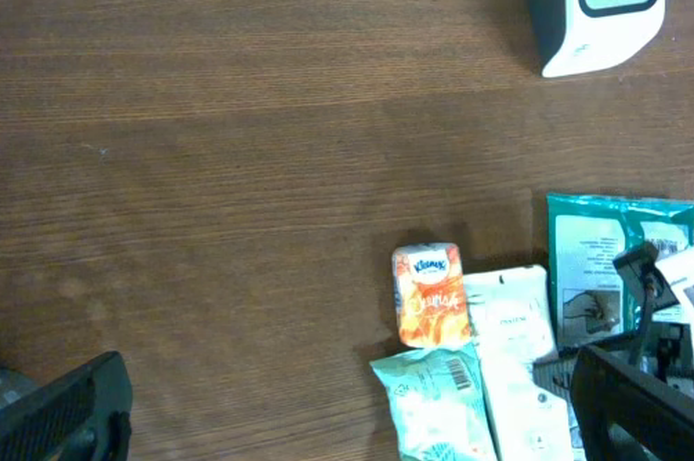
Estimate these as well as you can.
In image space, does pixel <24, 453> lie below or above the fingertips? Below.
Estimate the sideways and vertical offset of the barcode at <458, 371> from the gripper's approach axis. Right 0.080m / down 0.186m.
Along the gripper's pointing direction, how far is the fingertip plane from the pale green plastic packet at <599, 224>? 0.273m.
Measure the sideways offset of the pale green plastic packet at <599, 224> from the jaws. Right 0.211m.
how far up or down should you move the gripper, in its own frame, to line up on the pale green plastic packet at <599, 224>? Down 0.103m.
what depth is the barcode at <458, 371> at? 0.343m.
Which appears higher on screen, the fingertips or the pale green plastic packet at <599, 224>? The pale green plastic packet at <599, 224>.
